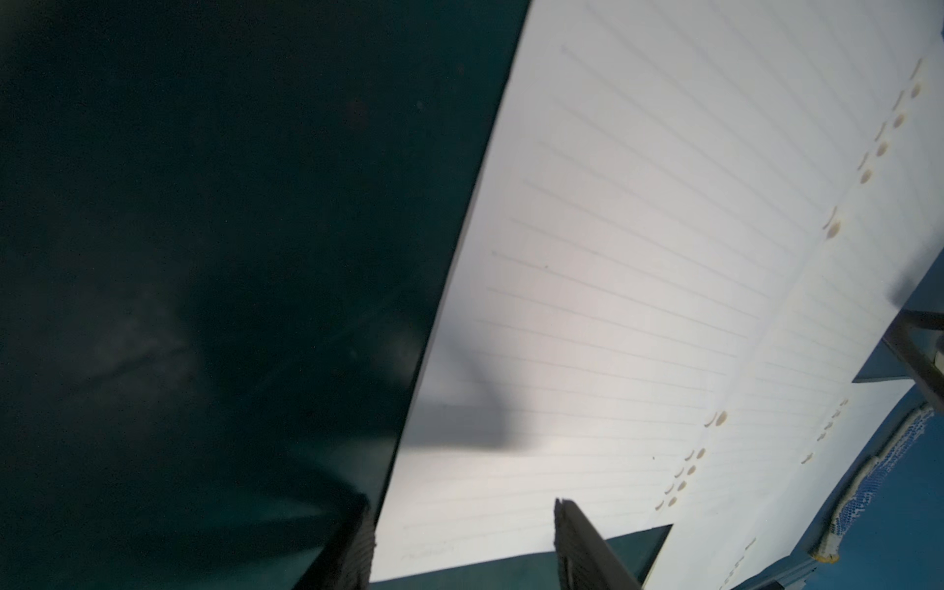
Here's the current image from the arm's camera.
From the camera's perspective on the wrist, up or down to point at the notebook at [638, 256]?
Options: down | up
up
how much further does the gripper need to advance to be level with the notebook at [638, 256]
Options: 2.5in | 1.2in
1.2in
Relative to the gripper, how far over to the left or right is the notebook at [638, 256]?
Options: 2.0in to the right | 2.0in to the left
2.0in to the right
